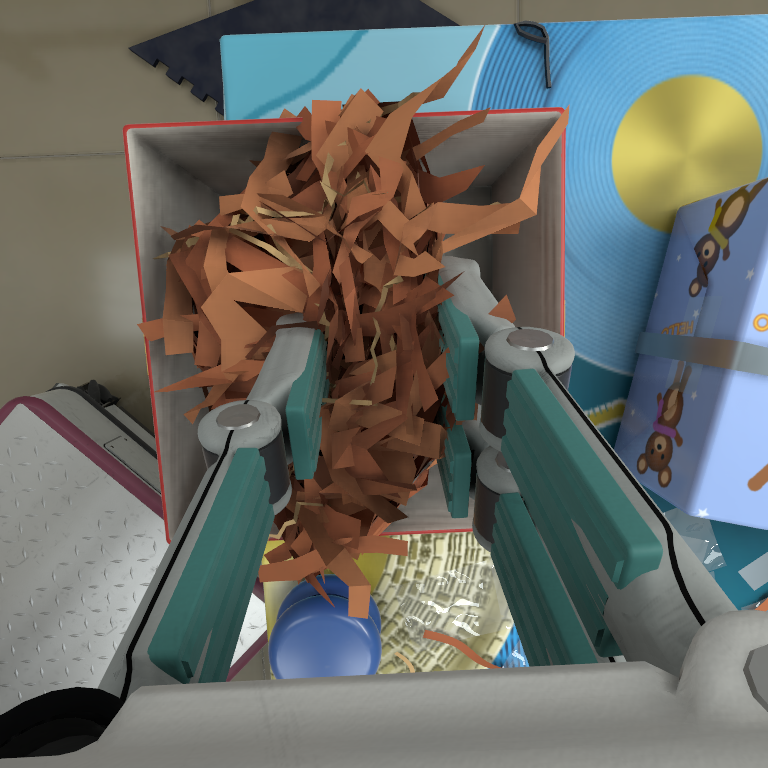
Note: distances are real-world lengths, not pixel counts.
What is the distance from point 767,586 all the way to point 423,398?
0.28m

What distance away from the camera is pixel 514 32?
24.2 cm

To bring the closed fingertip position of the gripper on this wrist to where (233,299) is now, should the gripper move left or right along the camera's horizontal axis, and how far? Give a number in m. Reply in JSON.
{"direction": "left", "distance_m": 0.037}

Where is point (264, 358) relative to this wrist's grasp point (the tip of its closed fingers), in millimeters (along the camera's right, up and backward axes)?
(-31, 3, -11)

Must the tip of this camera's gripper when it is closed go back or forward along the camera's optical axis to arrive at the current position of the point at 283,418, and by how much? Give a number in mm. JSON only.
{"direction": "back", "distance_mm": 22}

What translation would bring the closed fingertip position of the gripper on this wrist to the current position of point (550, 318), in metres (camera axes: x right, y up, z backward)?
(0.056, 0.018, -0.042)

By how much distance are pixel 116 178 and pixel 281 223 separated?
0.99 m

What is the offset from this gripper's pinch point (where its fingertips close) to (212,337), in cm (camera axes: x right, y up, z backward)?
(-4.8, 1.0, -2.1)

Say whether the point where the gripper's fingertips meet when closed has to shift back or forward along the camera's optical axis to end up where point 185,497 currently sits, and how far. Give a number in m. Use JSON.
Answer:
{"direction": "forward", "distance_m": 0.057}

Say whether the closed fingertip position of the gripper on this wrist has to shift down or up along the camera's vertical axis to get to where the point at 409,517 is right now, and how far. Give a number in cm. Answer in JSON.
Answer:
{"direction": "down", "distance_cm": 5.0}

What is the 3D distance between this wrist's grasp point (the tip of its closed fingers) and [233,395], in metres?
0.04

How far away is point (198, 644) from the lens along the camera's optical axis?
62mm

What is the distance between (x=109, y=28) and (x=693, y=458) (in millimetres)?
1132

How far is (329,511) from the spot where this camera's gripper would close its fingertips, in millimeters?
38

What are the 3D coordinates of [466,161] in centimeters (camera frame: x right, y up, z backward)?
(3.2, 8.6, -20.4)

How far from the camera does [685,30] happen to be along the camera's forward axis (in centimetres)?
24.3

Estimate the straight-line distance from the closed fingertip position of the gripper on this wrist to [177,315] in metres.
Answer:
0.06

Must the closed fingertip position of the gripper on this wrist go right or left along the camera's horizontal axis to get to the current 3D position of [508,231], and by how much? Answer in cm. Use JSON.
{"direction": "right", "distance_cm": 2.8}

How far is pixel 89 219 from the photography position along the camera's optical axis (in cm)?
96.2

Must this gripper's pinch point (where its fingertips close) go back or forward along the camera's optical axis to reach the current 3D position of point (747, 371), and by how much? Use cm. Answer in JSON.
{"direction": "forward", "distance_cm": 6.3}
